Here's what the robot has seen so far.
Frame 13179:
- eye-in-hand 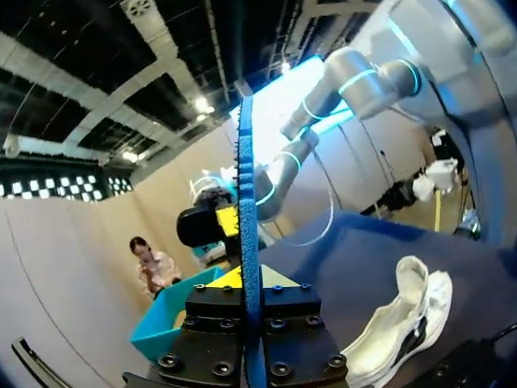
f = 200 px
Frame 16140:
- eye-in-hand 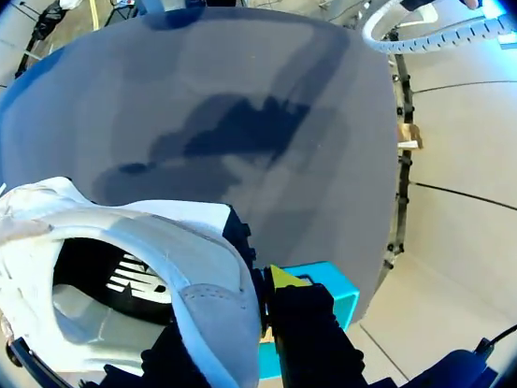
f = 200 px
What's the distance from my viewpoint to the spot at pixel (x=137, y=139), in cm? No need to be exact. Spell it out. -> thirty-four centimetres
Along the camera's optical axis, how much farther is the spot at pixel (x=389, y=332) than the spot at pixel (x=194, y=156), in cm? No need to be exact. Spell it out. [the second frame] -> seventy-two centimetres
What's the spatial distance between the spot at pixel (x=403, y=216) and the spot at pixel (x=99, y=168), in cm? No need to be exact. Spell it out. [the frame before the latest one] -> seven hundred forty-one centimetres
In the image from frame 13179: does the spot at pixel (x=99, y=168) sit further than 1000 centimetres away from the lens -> no
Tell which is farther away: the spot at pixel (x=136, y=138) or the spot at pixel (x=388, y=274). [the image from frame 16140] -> the spot at pixel (x=388, y=274)
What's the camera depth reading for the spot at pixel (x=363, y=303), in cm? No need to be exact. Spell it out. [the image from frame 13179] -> thirty-seven centimetres
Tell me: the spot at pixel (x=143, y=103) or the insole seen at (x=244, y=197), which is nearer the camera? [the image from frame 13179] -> the insole seen at (x=244, y=197)
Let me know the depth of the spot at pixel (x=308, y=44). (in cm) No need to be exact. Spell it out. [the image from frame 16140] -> thirty-seven centimetres
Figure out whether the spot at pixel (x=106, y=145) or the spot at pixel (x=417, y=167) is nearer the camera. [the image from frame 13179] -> the spot at pixel (x=417, y=167)
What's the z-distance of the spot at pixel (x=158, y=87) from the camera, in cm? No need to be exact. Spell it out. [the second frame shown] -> thirty-three centimetres
